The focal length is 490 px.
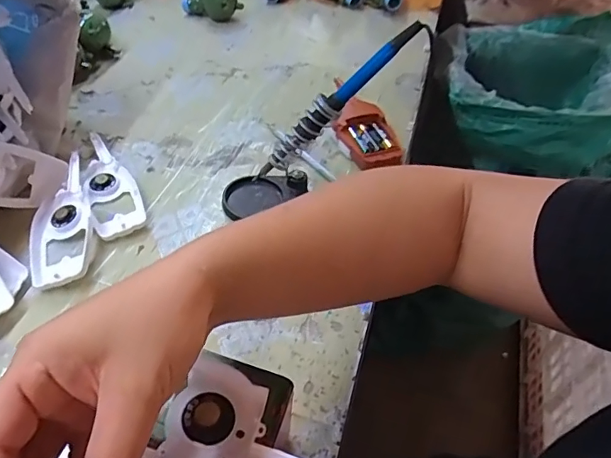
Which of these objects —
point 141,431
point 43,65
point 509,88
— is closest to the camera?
point 141,431

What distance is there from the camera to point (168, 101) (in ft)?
2.111

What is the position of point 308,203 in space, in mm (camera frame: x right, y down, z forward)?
(1, -15, 292)

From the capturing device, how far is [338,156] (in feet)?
1.910

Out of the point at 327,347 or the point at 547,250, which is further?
the point at 327,347

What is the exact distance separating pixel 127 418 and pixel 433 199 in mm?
221

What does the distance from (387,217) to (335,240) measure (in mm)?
39

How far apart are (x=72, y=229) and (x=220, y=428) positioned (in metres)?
0.296

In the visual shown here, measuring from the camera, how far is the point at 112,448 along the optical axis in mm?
187

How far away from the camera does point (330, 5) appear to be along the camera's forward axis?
87.5cm

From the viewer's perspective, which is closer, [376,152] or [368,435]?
[376,152]

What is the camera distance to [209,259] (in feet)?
0.769

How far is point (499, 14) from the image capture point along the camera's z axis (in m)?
1.017

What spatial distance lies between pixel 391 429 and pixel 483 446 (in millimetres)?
230

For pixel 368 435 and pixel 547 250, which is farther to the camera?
pixel 368 435

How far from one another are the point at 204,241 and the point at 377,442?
1.274 metres

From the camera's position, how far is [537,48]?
0.938m

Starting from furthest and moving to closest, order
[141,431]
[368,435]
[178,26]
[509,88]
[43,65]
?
[368,435]
[509,88]
[178,26]
[43,65]
[141,431]

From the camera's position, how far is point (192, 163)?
566 mm

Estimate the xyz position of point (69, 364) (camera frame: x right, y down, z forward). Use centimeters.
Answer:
(-9.4, 5.4, 19.0)

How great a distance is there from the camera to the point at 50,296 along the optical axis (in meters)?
0.427

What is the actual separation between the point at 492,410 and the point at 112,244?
1.145 m

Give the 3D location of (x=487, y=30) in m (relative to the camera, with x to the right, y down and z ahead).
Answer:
(0.345, -0.379, 0.961)
